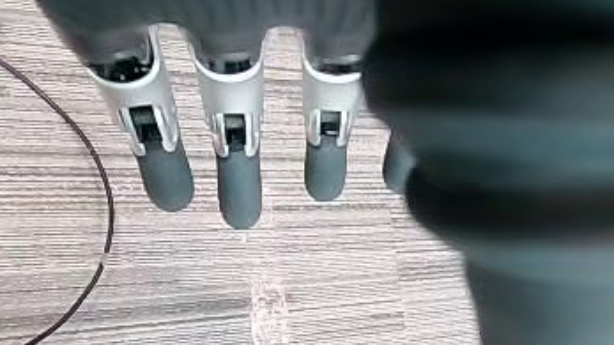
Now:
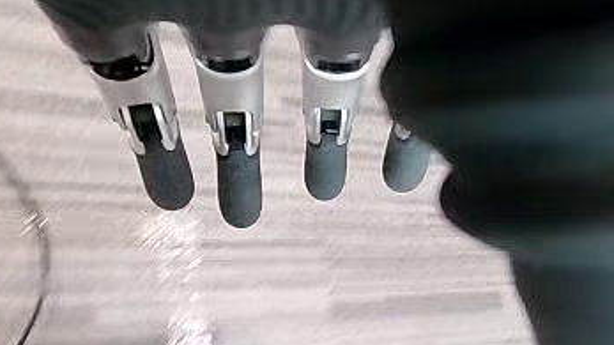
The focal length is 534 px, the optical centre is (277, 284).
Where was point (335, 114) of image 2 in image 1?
on the gripper
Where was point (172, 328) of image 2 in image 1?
[247, 290]
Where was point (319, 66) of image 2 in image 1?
on the gripper
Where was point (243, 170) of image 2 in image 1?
on the gripper
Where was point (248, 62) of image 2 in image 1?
on the gripper
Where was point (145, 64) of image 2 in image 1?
on the gripper
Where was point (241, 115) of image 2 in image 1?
on the gripper
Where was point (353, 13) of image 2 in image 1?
on the gripper
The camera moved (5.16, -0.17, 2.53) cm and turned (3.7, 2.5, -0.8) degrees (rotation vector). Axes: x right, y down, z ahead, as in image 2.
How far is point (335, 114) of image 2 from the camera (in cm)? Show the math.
Match in image 1: it moves with the camera, so can't triangulate
Depth by eye ≈ 14.9 cm
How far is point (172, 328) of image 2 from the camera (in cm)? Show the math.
Match in image 1: (247, 290)
Lens distortion: small
With the camera's turn undone = (247, 290) rotated by (-3.7, -2.5, 0.8) degrees = (223, 324)
Shift in x = 223 - 172 = 51 px
Pixels from centre = 223 - 277 = -54 px
Depth = (focal length × move right - pixels from centre × move ahead) / shift = (534 × 5.16 - (-54) × 2.53) / 51 = (2755.44 - (-136.62)) / 51 = 2892.06 / 51 = 56.7 cm
